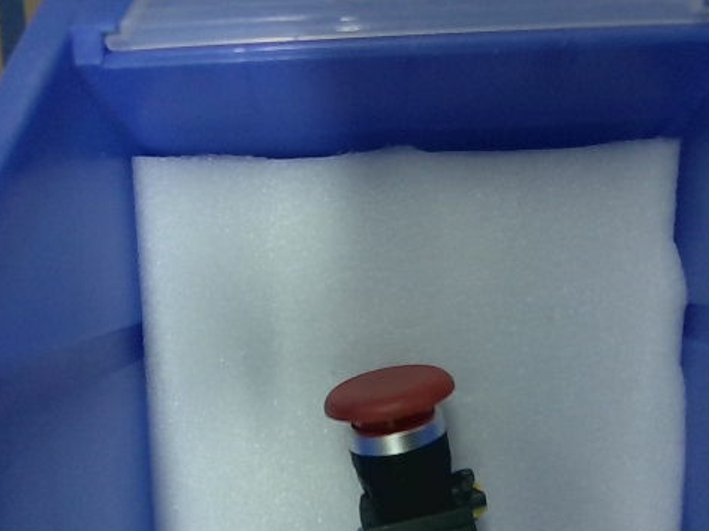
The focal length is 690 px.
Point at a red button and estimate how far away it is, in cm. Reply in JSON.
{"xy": [386, 400], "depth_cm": 19.0}
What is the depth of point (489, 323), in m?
0.222
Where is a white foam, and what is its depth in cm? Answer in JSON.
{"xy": [519, 271], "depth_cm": 22.0}
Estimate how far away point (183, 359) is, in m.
0.224
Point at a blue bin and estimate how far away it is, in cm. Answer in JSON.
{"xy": [11, 497], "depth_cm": 14.7}
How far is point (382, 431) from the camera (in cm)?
19.4
